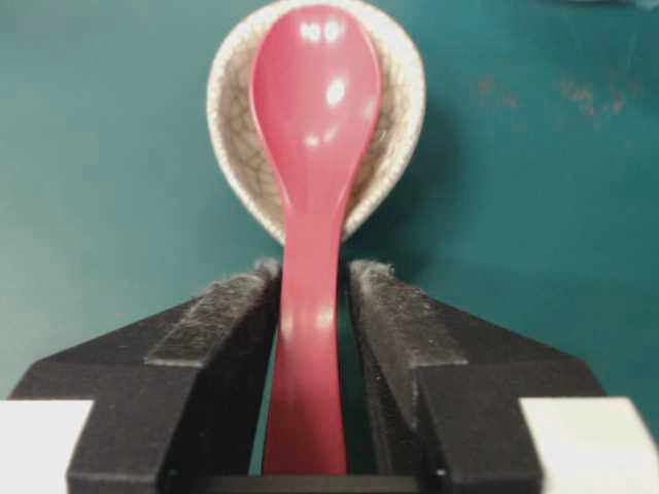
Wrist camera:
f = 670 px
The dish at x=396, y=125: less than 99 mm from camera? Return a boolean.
false

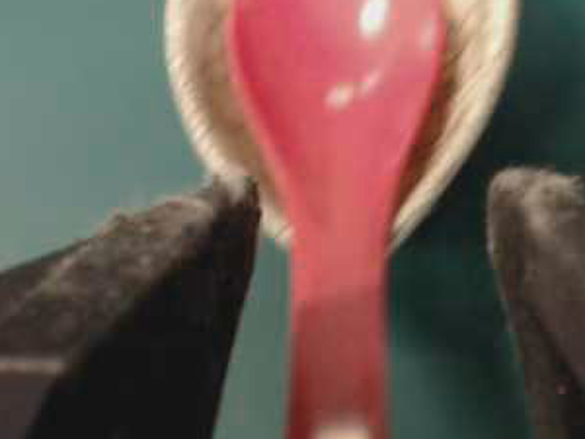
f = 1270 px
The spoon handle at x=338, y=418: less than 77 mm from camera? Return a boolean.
false

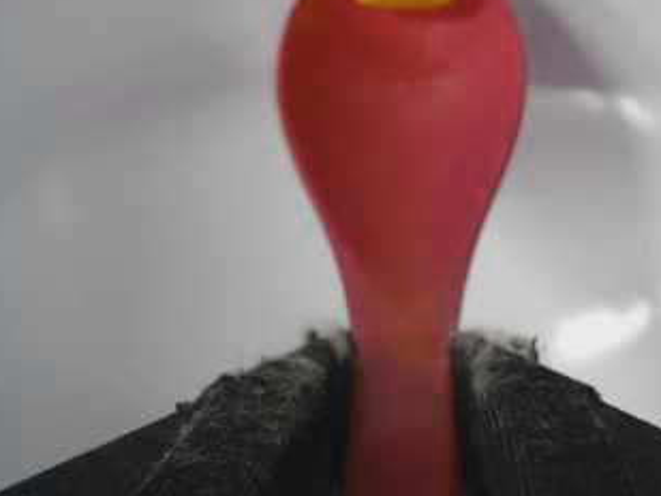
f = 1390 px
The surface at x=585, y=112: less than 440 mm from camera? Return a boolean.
true

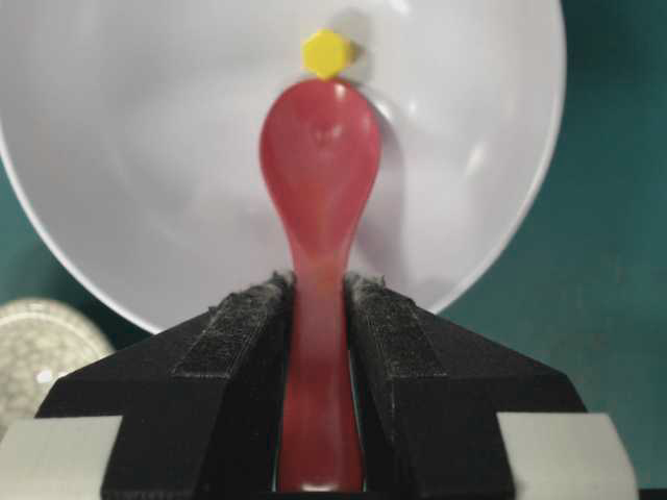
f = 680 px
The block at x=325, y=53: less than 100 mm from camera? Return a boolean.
false

